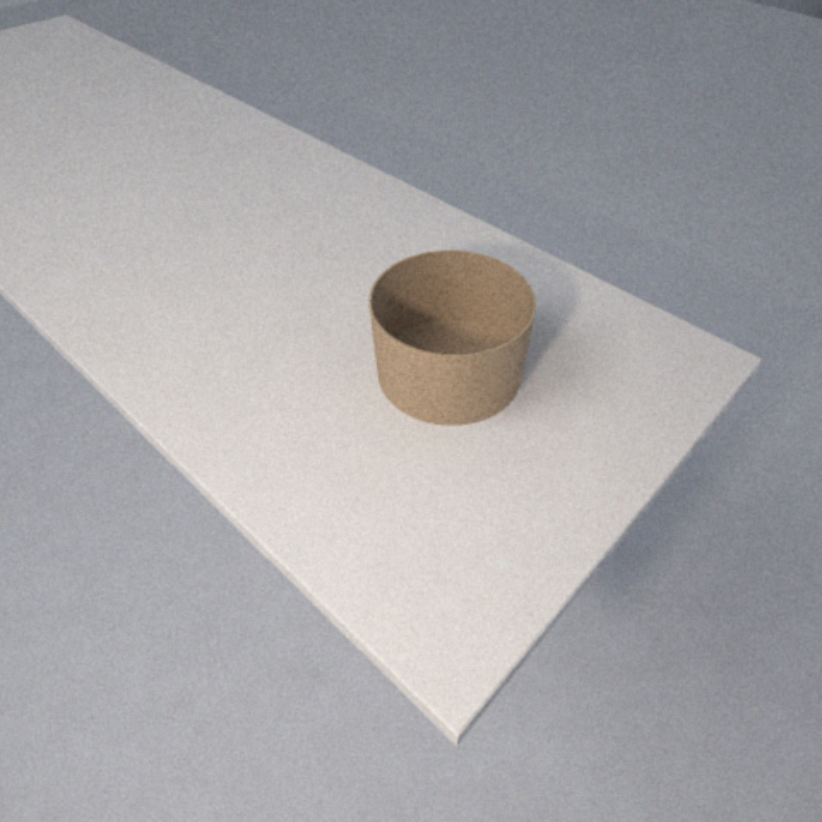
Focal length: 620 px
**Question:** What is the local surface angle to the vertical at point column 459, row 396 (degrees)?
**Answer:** 2

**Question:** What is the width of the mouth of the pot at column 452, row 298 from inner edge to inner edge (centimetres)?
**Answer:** 16.4

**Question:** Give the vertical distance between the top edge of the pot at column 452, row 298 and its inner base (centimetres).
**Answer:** 9.5

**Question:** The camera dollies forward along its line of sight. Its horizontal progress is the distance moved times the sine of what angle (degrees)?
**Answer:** 41

